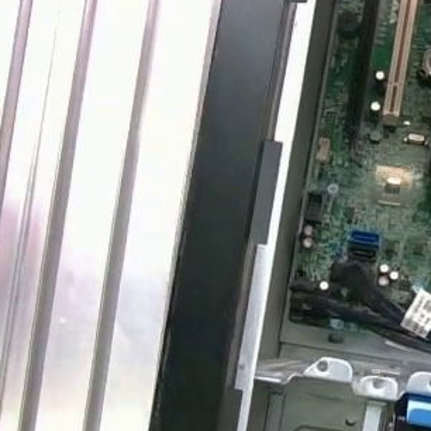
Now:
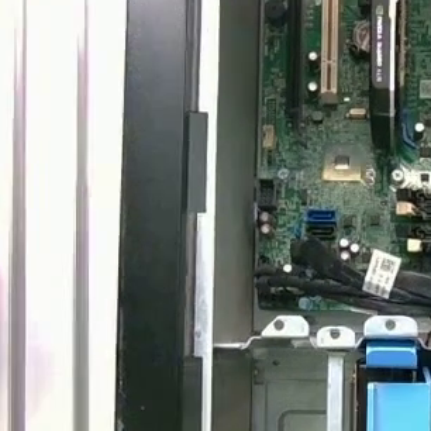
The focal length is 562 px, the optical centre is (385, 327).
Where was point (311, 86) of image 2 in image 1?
[374, 106]
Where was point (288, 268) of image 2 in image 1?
[324, 285]
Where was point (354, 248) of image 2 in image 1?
[393, 275]
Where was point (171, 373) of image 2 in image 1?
[210, 404]
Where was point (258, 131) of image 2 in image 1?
[313, 142]
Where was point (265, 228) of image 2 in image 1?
[307, 242]
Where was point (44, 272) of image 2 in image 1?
[79, 251]
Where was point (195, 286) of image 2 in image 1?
[245, 317]
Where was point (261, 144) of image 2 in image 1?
[314, 155]
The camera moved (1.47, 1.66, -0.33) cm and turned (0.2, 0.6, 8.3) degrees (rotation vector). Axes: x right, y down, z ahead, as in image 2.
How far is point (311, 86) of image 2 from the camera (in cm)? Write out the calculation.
In image 1: (374, 106)
Lens distortion: small
Without the rotation = (374, 106) rotated by (-0.2, -0.6, -8.3) degrees = (337, 112)
Disparity in x = 337 − 311 = 26 px
Pixels from centre = 337 − 385 = -48 px
Depth = (focal length × move right − pixels from centre × move ahead) ÷ disparity = (562 × 1.47 − (-48) × (-0.33)) ÷ 26 = (826.14 − 15.84) ÷ 26 = 810.3 ÷ 26 = 31.2 cm
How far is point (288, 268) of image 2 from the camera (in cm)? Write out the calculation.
In image 1: (324, 285)
Lens distortion: small
Without the rotation = (324, 285) rotated by (-0.2, -0.6, -8.3) degrees = (313, 297)
Disparity in y = 297 − 268 = 29 px
Pixels from centre = 297 − 327 = -30 px
Depth = (focal length × move down − pixels from centre × move ahead) ÷ disparity = (562 × 1.66 − (-30) × (-0.33)) ÷ 29 = (932.92 − 9.9) ÷ 29 = 923.02 ÷ 29 = 31.8 cm
